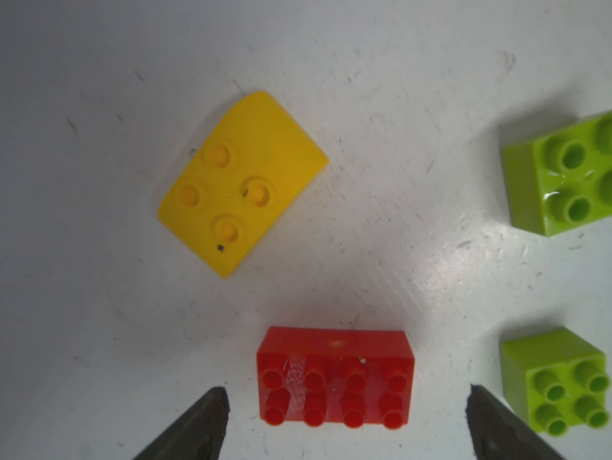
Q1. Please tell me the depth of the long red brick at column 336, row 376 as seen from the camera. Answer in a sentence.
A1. It's 0.099 meters away.

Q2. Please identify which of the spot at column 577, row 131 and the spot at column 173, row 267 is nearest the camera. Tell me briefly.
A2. The spot at column 577, row 131.

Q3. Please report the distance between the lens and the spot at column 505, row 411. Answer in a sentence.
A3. I'd say 0.070 meters.

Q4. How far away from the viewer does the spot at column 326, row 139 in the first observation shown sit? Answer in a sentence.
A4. I'd say 0.099 meters.

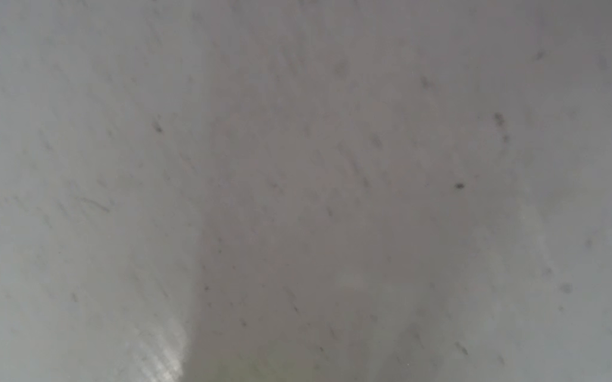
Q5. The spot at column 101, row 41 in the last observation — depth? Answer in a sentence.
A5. I'd say 0.061 meters.

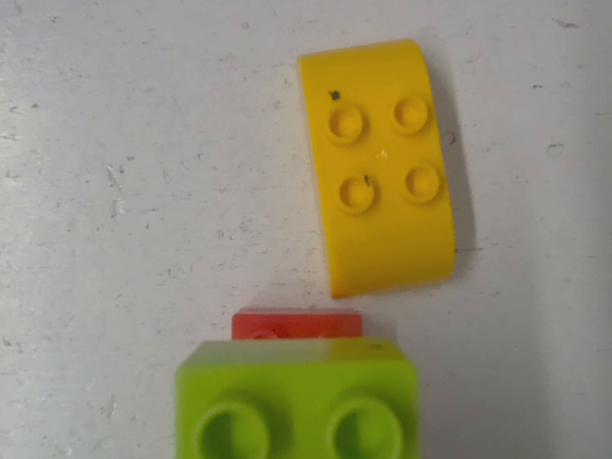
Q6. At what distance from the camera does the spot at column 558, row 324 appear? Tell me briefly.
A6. 0.165 meters, roughly.

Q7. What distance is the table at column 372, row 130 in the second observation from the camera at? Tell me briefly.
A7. Close to 0.069 meters.

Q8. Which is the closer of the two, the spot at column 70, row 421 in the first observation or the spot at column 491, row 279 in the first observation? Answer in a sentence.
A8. That's the spot at column 491, row 279 in the first observation.

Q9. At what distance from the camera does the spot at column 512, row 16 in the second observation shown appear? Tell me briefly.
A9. 0.067 meters.

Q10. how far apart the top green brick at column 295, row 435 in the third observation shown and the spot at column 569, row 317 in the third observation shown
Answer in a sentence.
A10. They're about 0.117 meters apart.

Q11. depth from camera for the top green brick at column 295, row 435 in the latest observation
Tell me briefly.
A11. Looks like 0.074 meters.

